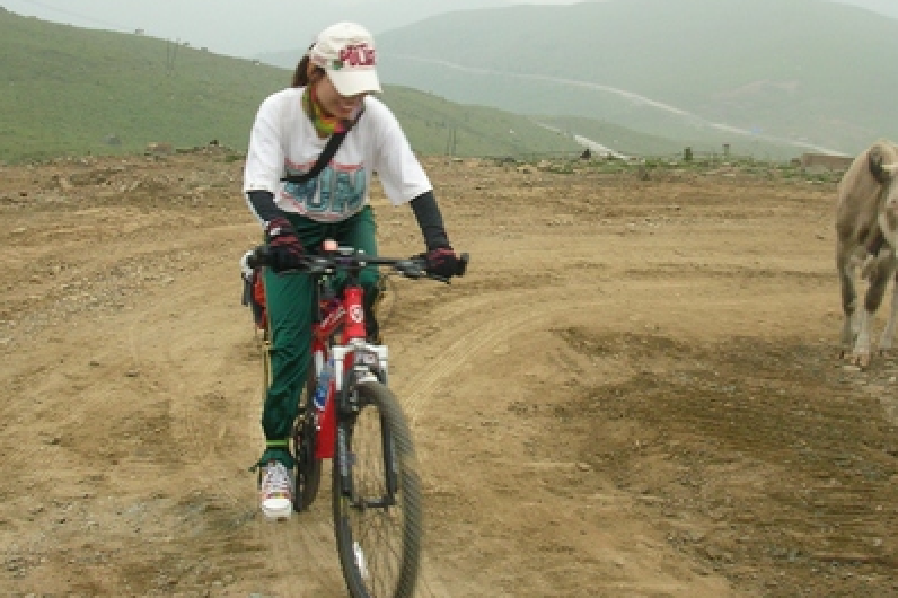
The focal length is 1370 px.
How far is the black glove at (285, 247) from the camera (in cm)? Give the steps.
Opposite edges: (285, 217), (285, 270)
Physical size ≈ 15.1 cm
Size in the image = 270 - 217 = 53 px
Distance = focal length · physical size / size in the image = 1370 · 15.1 / 53 = 390.3 cm
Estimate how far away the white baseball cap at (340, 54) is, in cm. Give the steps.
Opposite edges: (344, 21), (344, 97)
Physical size ≈ 22.3 cm
Size in the image = 97 - 21 = 76 px
Distance = focal length · physical size / size in the image = 1370 · 22.3 / 76 = 402.0 cm
